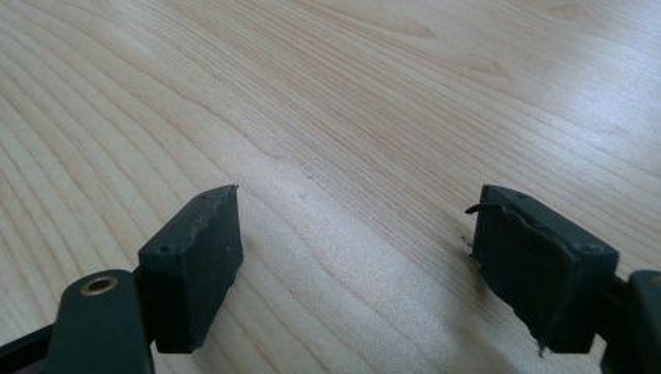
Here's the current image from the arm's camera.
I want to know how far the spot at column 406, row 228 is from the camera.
4.2 in
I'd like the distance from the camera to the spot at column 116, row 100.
5.4 in
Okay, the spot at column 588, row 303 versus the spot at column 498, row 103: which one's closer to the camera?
The spot at column 588, row 303
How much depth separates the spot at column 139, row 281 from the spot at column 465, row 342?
1.2 in
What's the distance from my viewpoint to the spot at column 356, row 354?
3.5 in
